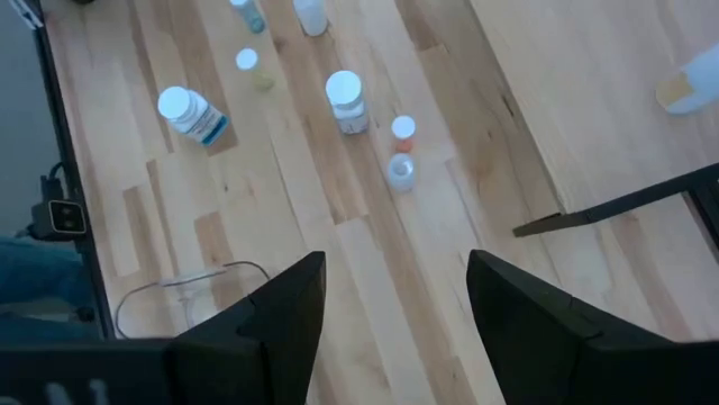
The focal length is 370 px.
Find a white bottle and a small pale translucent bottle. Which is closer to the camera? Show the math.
White bottle: pixel (343, 89), depth ≈ 39.5 cm
Small pale translucent bottle: pixel (248, 57), depth ≈ 43.8 cm
Depths: 39.5 < 43.8
Closer to the camera: white bottle
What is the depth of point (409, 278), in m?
0.442
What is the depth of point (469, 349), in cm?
42.3
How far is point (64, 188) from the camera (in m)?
0.496
